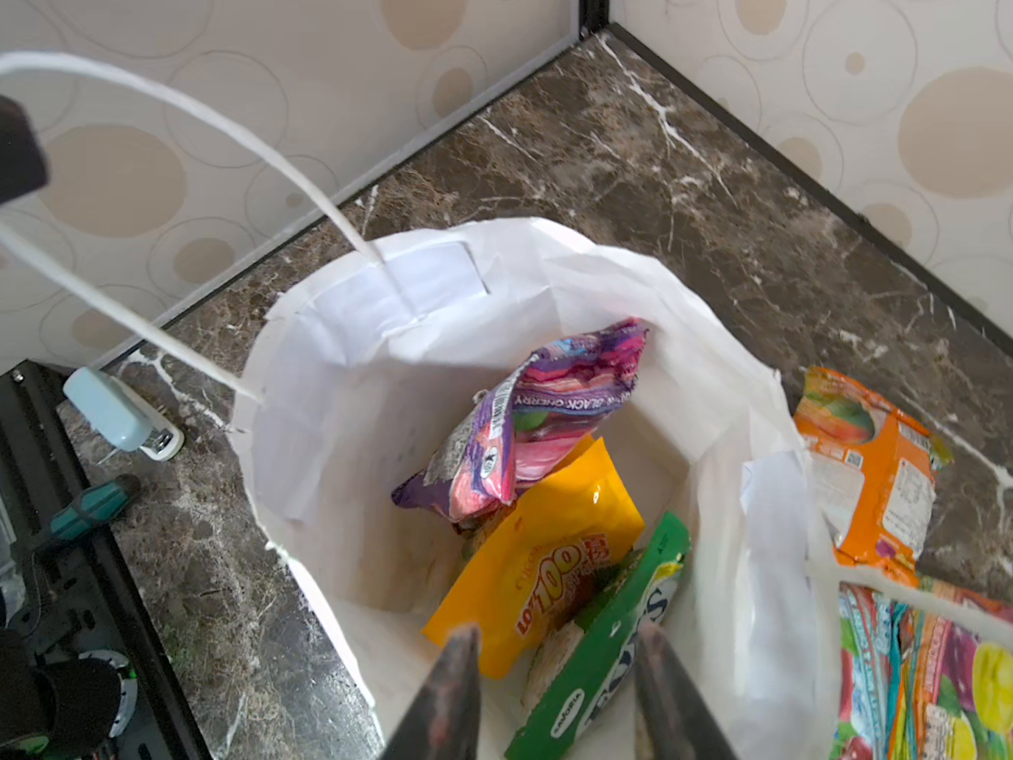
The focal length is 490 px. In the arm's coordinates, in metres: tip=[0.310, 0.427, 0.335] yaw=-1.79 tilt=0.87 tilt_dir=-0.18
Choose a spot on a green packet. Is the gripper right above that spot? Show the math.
Green packet: pixel (583, 660)
Spot straight below the gripper: (569, 618)
Error right in the picture ~ 0.007 m
Error up in the picture ~ -0.018 m
Picture right, in the arm's axes = (cos(yaw), sin(yaw)) = (cos(-1.79), sin(-1.79)) = (-0.217, -0.976)
Picture up, in the arm's axes = (-sin(yaw), cos(yaw)) = (0.976, -0.217)
Move = error right * picture right + error up * picture up = 0.007 * (-0.217, -0.976) + (-0.018) * (0.976, -0.217) = (-0.019, -0.003) m
New position = tip + move = (0.310, 0.427) + (-0.019, -0.003) = (0.291, 0.424) m
Length of the move = sqrt((-0.019)**2 + (-0.003)**2) = 0.019 m
Lined up (within 0.02 m)? 0.019 < 0.02, so yes
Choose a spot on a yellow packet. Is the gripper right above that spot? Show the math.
Yellow packet: pixel (574, 525)
Spot straight below the gripper: (569, 618)
Error right in the picture ~ 0.004 m
Error up in the picture ~ 0.046 m
Picture right, in the arm's axes = (cos(yaw), sin(yaw)) = (cos(-1.79), sin(-1.79)) = (-0.217, -0.976)
Picture up, in the arm's axes = (-sin(yaw), cos(yaw)) = (0.976, -0.217)
Move = error right * picture right + error up * picture up = 0.004 * (-0.217, -0.976) + 0.046 * (0.976, -0.217) = (0.044, -0.014) m
New position = tip + move = (0.310, 0.427) + (0.044, -0.014) = (0.354, 0.413) m
Length of the move = sqrt(0.044**2 + (-0.014)**2) = 0.046 m
Lined up (within 0.02 m)? 0.046 >= 0.02, so no
